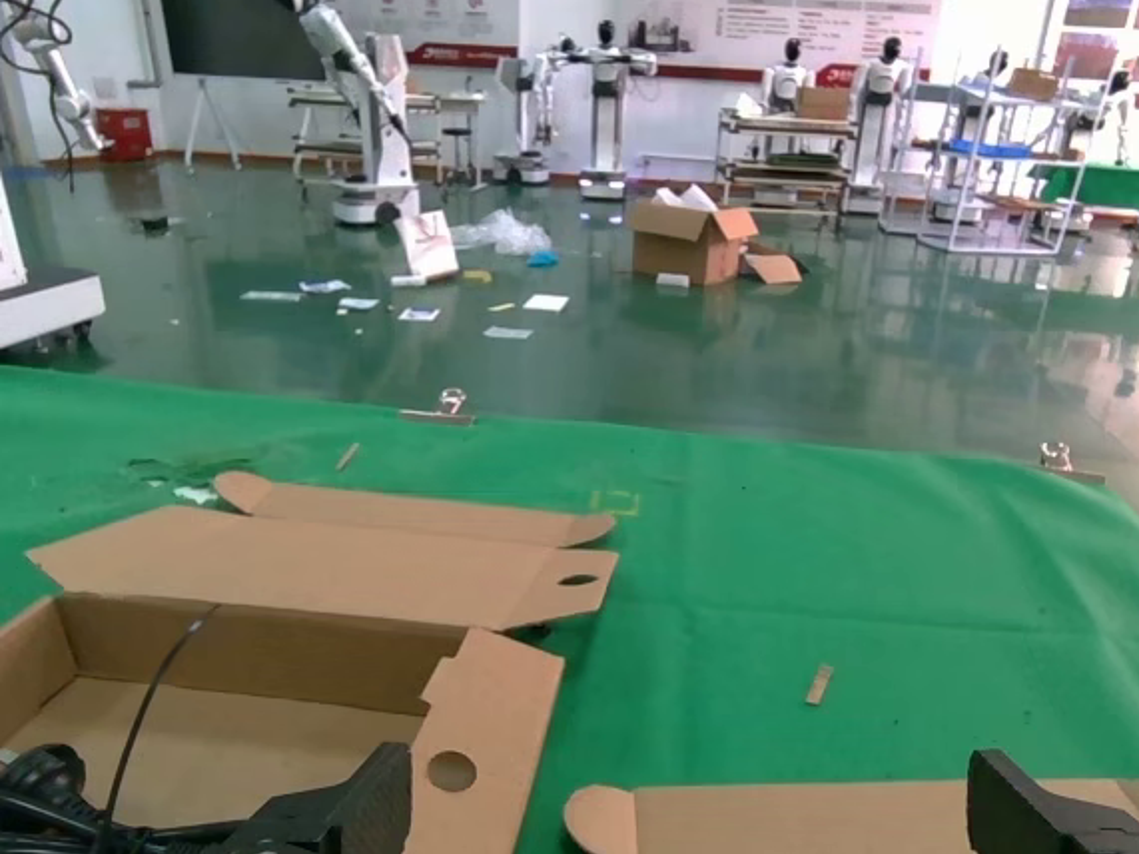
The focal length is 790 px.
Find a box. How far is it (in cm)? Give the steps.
Pixel: (685, 242)
Edges: (634, 240), (738, 249)
Size in the image = √((738 - 634)² + (249 - 240)²) = 104 px
Actual size ≈ 55.1 cm
Distance = focal length · actual size / size in the image = 790 · 55.1 / 104 = 418.5 cm
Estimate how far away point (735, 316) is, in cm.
369.6
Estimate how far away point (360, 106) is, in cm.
445.1
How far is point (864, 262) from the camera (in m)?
4.629
